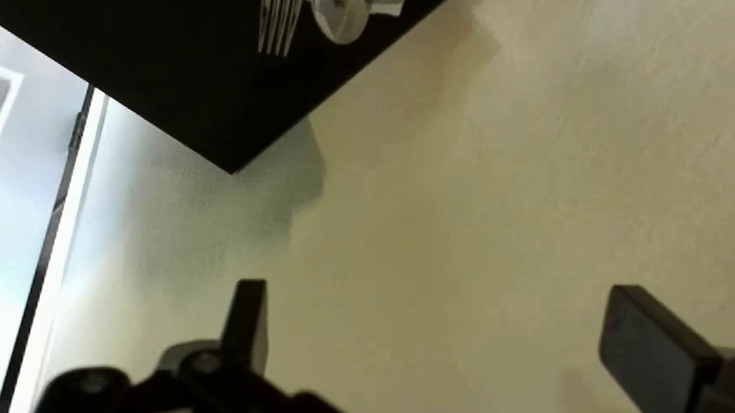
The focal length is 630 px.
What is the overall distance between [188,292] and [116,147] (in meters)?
0.47

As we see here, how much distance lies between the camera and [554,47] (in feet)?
1.38

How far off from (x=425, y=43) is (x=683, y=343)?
0.42 m

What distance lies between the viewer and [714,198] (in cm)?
30.2

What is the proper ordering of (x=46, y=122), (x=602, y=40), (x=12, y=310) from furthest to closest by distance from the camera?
(x=46, y=122)
(x=12, y=310)
(x=602, y=40)

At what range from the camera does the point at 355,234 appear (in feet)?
1.53

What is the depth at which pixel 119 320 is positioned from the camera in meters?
0.67

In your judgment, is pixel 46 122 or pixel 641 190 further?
pixel 46 122

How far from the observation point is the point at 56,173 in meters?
1.05

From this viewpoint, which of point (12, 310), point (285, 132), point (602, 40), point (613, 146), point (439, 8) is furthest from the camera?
point (12, 310)

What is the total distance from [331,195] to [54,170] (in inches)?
29.47

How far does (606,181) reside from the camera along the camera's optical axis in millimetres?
345

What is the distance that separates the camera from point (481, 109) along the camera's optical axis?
1.434ft

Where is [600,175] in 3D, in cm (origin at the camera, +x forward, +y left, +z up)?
(34.9, -12.3, 1.6)

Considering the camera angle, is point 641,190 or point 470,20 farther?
point 470,20

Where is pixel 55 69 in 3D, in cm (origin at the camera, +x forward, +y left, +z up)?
(120.8, 61.8, 27.1)

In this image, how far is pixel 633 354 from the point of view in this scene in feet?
0.49

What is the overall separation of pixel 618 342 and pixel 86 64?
483 mm

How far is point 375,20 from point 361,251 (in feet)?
0.66

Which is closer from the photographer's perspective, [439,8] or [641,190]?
[641,190]

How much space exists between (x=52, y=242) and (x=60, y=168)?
175 millimetres

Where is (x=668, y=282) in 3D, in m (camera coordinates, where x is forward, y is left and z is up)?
(0.295, -0.135, -0.035)

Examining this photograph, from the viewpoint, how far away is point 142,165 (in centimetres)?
84.7
